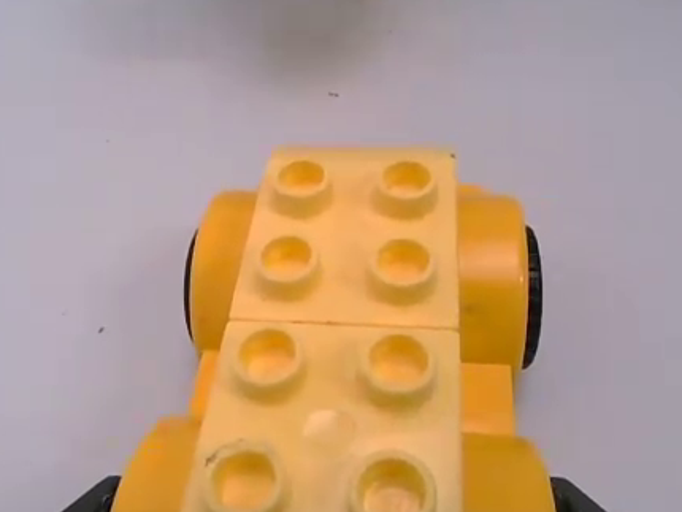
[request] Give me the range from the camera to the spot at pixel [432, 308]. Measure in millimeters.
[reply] 84 mm
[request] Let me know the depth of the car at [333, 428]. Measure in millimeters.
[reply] 73 mm
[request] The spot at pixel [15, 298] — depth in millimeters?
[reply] 142 mm
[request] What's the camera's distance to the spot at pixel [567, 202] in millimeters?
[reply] 151 mm
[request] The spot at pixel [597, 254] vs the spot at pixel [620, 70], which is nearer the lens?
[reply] the spot at pixel [597, 254]
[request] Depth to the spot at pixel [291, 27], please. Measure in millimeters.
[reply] 210 mm
